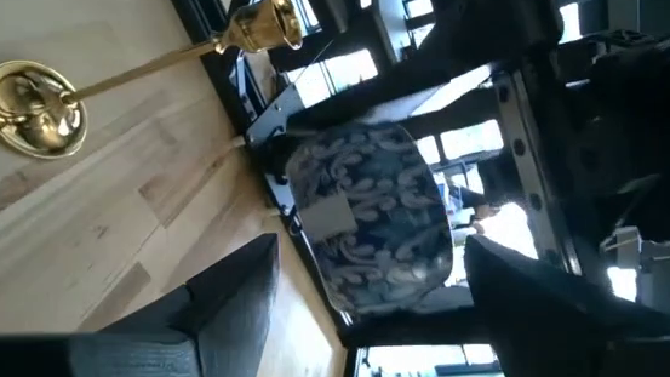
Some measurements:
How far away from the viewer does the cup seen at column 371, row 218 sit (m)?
0.102
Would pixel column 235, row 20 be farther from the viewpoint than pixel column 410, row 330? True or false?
True.
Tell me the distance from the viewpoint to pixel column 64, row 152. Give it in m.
0.274
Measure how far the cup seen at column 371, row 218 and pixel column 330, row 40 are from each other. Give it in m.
0.909
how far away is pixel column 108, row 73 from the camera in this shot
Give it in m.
0.327
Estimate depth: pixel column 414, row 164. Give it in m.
0.104
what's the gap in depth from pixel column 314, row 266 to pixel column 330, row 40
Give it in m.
0.321
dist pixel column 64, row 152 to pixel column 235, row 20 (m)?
0.166
